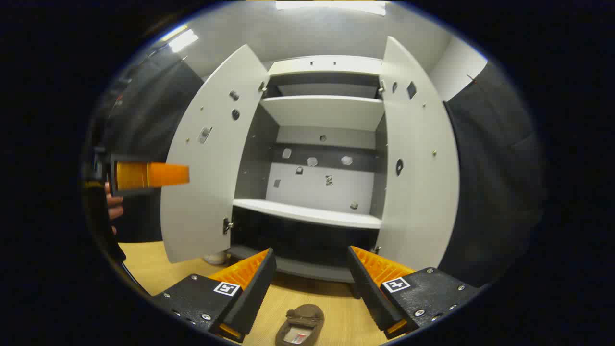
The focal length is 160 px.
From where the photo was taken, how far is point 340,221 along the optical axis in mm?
386

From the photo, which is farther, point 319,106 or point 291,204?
point 291,204

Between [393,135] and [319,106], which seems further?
[319,106]

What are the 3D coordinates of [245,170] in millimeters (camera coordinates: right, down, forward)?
(-244, -26, 553)

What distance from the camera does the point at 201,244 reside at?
0.33m

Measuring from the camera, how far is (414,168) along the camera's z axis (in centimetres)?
22.0

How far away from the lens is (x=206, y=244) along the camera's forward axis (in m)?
0.35

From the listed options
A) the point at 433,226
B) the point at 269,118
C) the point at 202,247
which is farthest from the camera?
the point at 269,118

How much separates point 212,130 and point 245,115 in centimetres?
16.5

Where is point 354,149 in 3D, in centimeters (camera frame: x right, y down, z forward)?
(22.8, -15.2, 72.0)

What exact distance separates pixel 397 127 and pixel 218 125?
0.48 m

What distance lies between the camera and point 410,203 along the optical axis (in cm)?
21.9

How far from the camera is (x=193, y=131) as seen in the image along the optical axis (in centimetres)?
28.3

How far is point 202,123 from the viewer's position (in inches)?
11.94

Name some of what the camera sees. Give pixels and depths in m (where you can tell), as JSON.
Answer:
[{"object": "brown shoe", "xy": [300, 324]}, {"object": "cabinet", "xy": [324, 113], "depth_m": 0.623}]

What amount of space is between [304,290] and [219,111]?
705mm

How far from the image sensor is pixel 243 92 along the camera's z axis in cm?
41.3

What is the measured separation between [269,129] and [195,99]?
1.491ft
